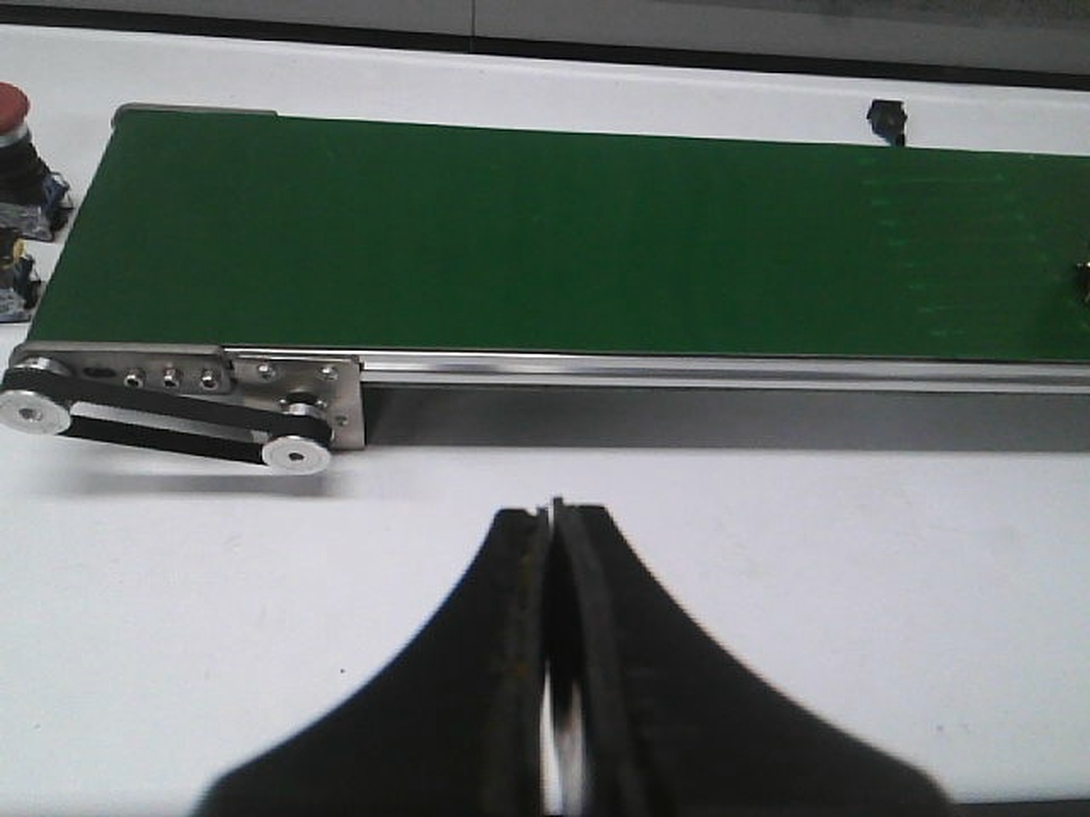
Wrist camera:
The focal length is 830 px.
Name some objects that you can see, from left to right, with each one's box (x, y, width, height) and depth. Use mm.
- black plastic part: [0, 368, 332, 97]; 315 mm
- black red cylindrical object: [0, 82, 49, 122]; 426 mm
- green conveyor belt: [31, 111, 1059, 250]; 372 mm
- black plastic part: [198, 511, 350, 306]; 65 mm
- small black object: [198, 502, 752, 315]; 66 mm
- black plastic part: [548, 506, 402, 311]; 65 mm
- small black object: [867, 99, 41, 47]; 578 mm

